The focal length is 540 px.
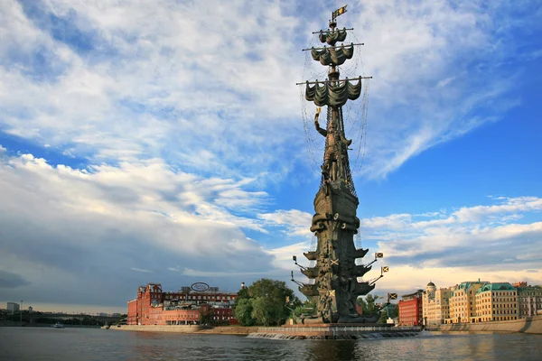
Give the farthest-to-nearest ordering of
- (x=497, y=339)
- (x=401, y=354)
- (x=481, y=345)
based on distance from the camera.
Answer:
1. (x=497, y=339)
2. (x=481, y=345)
3. (x=401, y=354)

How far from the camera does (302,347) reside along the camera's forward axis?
2557 inches

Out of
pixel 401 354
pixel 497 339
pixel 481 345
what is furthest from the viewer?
pixel 497 339

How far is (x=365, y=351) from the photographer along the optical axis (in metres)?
56.2

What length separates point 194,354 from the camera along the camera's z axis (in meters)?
56.8

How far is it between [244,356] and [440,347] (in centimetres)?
2501

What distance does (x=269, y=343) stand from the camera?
75188 millimetres

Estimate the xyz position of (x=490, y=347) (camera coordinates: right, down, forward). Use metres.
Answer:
(24.44, 18.70, 60.16)

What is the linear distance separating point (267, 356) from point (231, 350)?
10.8 metres

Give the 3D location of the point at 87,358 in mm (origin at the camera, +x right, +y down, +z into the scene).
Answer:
(-17593, 17074, 51594)

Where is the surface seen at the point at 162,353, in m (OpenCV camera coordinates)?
(-11.75, 18.68, 58.22)

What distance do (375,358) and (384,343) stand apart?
954 inches

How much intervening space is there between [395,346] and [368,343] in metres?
5.72

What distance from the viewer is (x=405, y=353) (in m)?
54.1

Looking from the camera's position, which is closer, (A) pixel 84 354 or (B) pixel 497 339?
(A) pixel 84 354

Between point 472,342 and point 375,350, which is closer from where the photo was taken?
point 375,350

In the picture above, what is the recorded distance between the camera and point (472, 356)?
48.2 m

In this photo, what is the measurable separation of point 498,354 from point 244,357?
78.5 feet

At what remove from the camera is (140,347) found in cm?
6994

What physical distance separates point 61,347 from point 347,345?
36230mm

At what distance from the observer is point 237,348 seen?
6488 centimetres

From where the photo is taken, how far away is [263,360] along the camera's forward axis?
46.9 metres

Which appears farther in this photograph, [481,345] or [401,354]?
[481,345]
